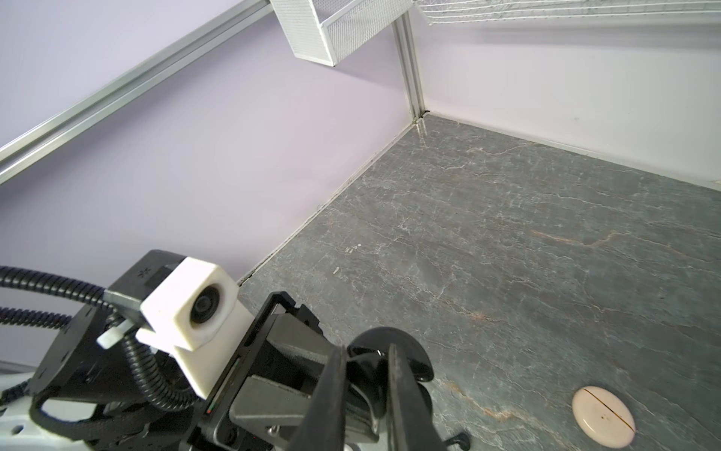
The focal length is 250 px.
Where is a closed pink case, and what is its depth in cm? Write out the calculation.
Location: (603, 415)
Opposite edges: (586, 434), (620, 400)
Span in pixels = sqrt((620 - 586)**2 + (434 - 400)**2) = 48 px
Actual span ~ 5.0 cm
Depth = focal length * actual span / span in pixels = 250 * 5.0 / 48 = 26.0 cm
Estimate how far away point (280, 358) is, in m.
0.175
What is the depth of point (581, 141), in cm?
49.4
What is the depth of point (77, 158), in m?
0.393
